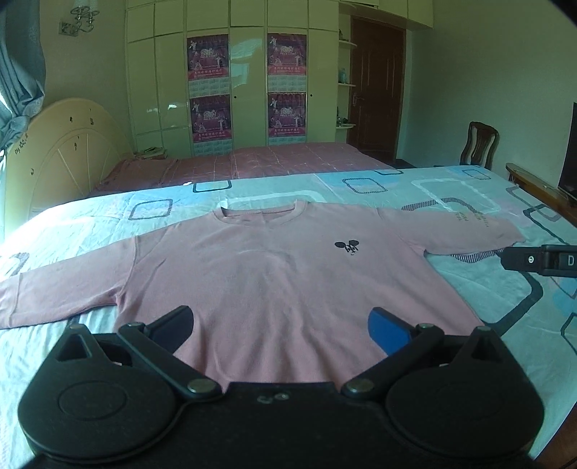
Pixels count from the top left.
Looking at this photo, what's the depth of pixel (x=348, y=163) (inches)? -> 63.3
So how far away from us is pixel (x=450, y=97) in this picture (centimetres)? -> 229.1
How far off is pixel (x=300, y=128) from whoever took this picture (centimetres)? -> 259.7
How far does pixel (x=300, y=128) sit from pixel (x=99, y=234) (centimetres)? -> 248.1
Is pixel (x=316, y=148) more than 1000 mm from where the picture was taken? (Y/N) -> Y.
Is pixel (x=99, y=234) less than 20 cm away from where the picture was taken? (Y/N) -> N.
